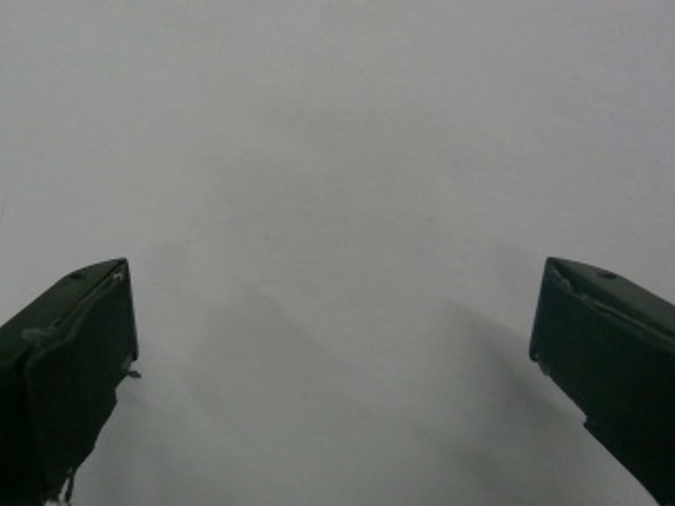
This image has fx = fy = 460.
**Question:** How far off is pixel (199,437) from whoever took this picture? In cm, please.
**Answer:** Roughly 10.5cm.

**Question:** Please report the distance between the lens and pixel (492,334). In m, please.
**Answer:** Roughly 0.118m.

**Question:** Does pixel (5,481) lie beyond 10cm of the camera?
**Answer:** Nope.

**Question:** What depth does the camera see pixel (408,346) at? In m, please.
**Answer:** The camera is 0.116m from pixel (408,346).

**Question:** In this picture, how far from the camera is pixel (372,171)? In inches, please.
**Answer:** It's roughly 5.5in from the lens.

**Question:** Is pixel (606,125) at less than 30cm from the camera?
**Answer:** Yep.

